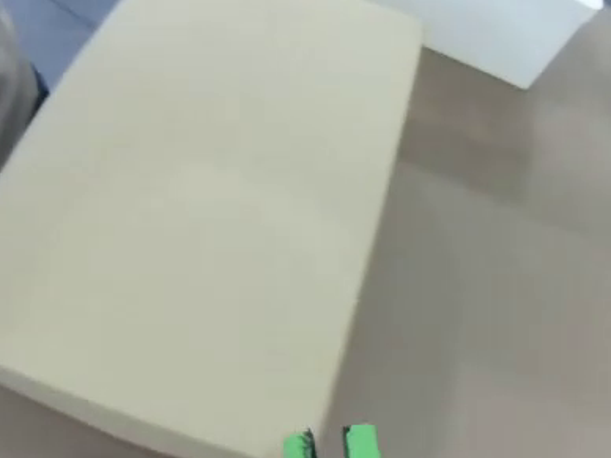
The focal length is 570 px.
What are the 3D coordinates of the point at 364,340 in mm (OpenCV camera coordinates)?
(45, 84, 426)

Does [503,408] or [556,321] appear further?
[556,321]

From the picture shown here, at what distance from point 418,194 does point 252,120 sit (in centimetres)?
20.0

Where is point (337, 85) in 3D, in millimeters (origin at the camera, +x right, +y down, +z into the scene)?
(22, -96, 375)

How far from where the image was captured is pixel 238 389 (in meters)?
0.27

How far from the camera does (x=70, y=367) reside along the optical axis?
0.26 metres

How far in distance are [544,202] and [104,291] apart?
0.41m

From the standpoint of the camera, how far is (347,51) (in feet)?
1.29

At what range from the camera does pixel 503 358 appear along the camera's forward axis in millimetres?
439

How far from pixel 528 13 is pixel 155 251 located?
0.41m

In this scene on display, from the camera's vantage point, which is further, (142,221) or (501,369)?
(501,369)

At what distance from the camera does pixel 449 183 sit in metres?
0.51

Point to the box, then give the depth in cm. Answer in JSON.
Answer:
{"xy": [186, 219], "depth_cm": 31.1}

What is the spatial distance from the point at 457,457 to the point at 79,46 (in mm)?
1661

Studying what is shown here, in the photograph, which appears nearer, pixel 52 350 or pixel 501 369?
pixel 52 350

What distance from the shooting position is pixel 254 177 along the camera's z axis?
1.086 feet

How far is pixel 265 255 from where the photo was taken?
12.18 inches

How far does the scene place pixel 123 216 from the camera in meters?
0.30
